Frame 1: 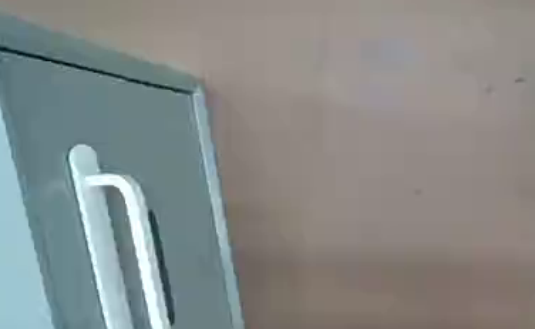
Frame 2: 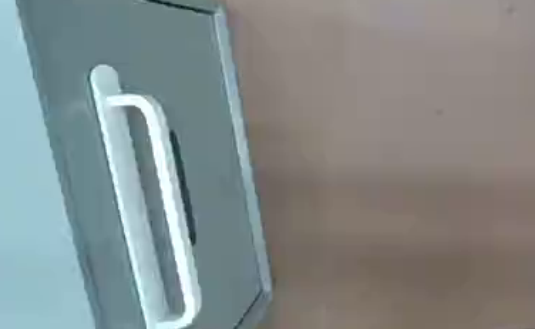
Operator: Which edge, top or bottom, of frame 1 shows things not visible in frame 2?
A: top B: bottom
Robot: A
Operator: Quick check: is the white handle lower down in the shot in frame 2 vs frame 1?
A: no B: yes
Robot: A
